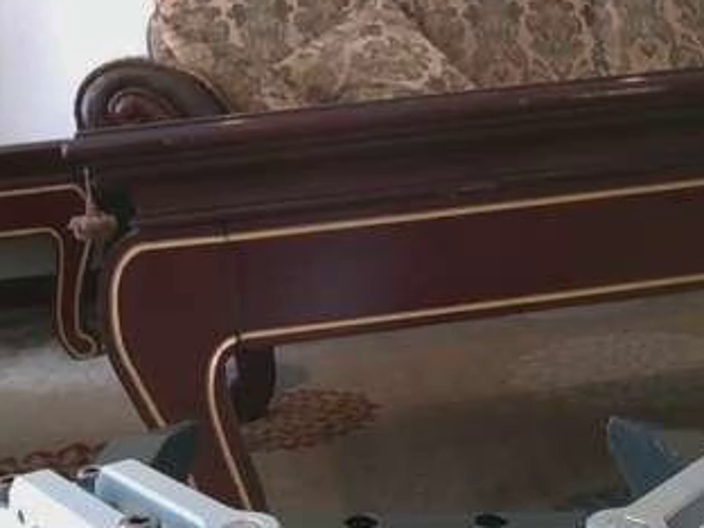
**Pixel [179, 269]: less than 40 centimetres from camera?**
nope

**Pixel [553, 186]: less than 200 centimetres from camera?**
yep

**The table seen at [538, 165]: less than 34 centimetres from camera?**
nope

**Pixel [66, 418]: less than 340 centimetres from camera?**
yep

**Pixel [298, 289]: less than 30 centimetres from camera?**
nope

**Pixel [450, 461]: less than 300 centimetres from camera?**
yep

